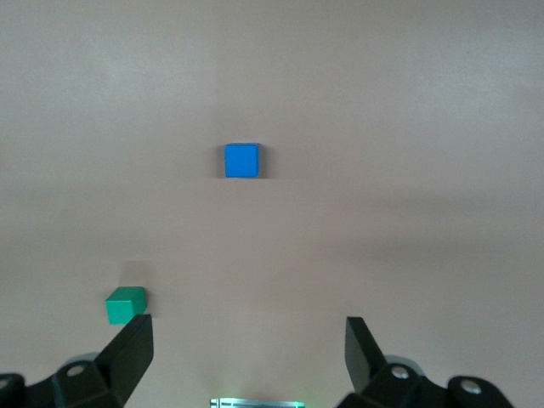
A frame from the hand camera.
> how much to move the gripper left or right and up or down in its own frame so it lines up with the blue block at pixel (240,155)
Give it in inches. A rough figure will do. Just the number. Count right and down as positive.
[-1, -4]
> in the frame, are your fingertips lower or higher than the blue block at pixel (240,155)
lower
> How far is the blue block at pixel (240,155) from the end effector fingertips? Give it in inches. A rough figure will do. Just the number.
14
